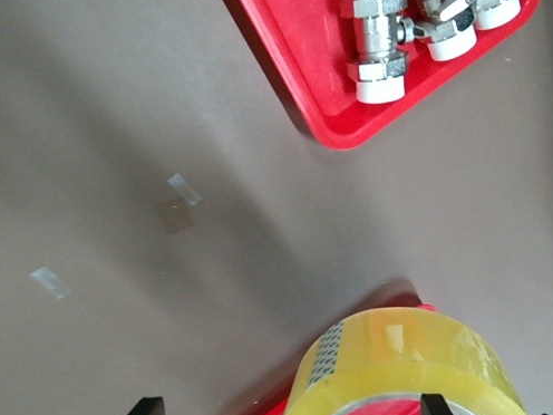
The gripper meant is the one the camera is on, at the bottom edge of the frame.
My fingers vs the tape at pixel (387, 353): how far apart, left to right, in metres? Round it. right 0.04m
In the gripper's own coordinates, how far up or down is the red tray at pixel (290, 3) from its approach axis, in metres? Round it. up 0.23m
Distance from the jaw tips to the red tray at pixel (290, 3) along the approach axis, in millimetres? 191mm
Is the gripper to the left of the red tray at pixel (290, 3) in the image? no
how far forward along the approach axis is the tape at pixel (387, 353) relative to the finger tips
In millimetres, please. 8mm
